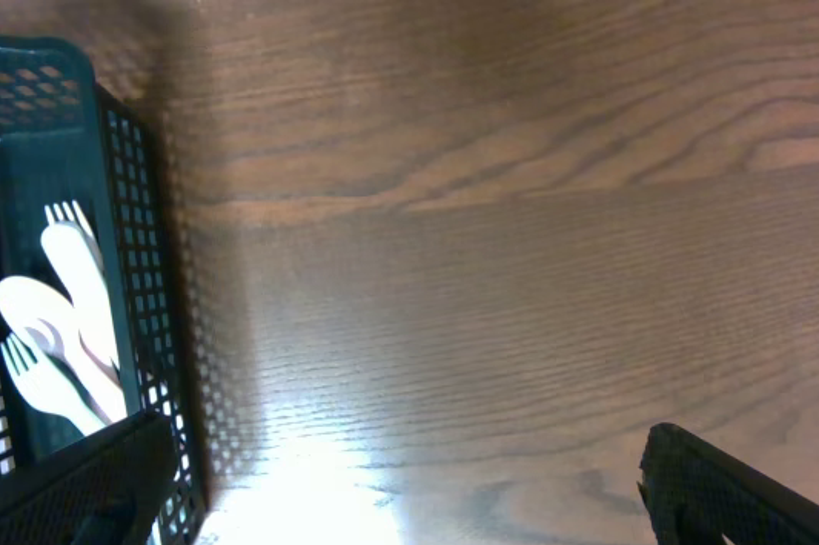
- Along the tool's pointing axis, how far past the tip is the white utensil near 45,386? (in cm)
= 15.9
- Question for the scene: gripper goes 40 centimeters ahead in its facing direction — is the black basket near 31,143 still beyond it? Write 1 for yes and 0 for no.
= 0
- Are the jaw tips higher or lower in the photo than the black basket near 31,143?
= lower
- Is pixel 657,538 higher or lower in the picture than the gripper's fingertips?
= lower
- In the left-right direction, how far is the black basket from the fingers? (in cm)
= left 23.2
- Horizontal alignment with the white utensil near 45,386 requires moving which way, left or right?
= left
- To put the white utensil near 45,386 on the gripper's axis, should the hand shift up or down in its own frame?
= down
